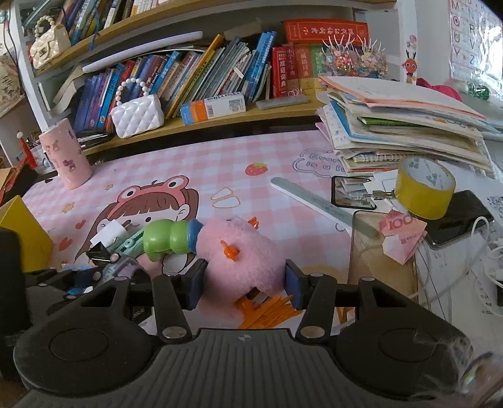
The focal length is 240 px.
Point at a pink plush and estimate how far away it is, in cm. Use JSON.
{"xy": [259, 266], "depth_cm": 11.7}
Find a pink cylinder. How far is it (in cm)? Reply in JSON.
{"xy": [60, 143], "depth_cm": 40.9}
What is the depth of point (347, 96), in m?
0.285
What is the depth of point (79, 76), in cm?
45.8
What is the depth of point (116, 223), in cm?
30.9
